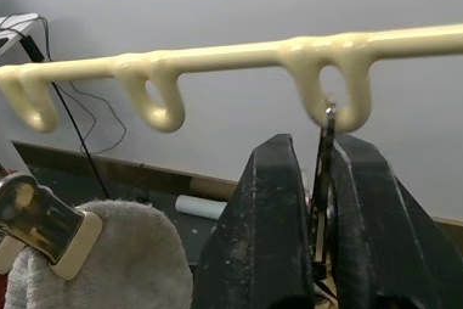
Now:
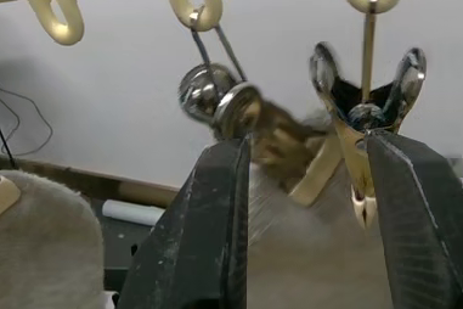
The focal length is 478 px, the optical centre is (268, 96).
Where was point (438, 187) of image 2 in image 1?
on the gripper
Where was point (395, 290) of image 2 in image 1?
on the gripper
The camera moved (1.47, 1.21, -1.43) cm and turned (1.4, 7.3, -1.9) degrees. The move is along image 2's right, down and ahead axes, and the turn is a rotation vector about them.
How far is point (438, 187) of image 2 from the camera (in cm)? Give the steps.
In image 1: it moves with the camera, so can't triangulate
Depth ~ 7.5 cm
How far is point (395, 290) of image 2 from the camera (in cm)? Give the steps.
In image 1: it moves with the camera, so can't triangulate
Depth ~ 8.3 cm
